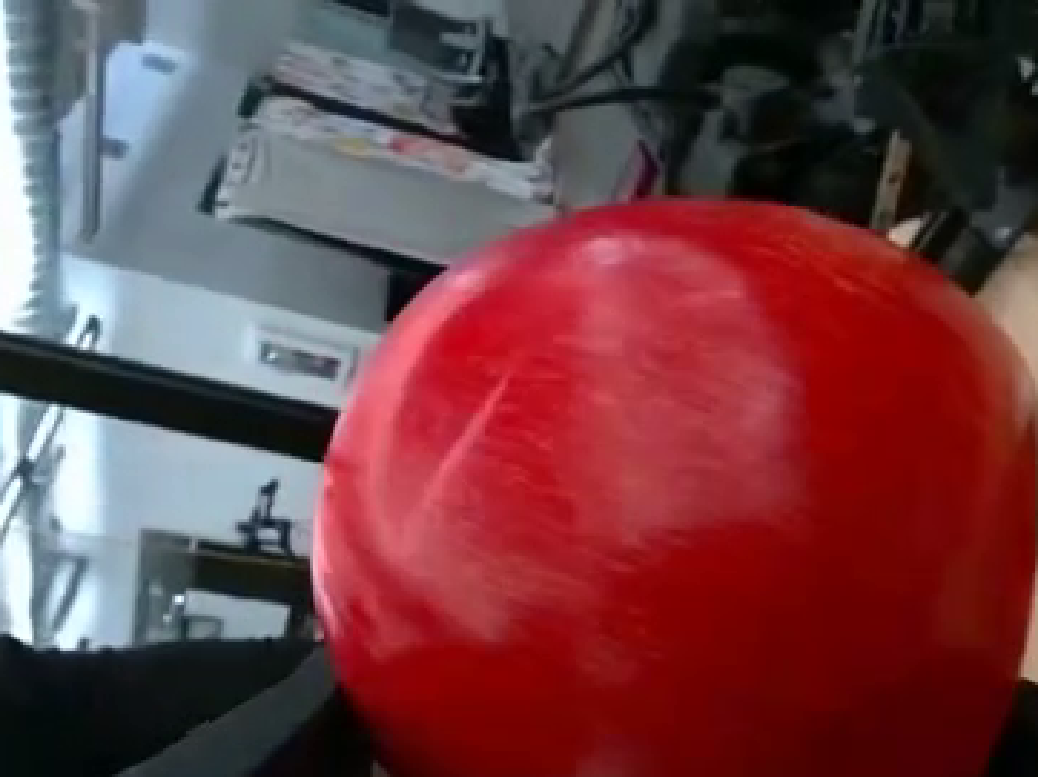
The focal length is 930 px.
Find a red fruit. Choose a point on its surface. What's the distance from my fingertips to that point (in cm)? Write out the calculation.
Where the fingertips would meet: at (661, 679), depth: about 10.9 cm
Red fruit: at (675, 531), depth: about 7.6 cm
Ahead = object depth - fingertip depth = 7.6 - 10.9 = -3.3 cm
Right of the fingertips: about -0.2 cm
Down from the fingertips: about -1.8 cm
Straight-line distance = sqrt(ahead^2 + right^2 + down^2) = sqrt((-3.3)^2 + (-0.2)^2 + (-1.8)^2) = 3.8 cm
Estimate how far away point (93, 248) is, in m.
5.353
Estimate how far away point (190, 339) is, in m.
5.679
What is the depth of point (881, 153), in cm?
42.4
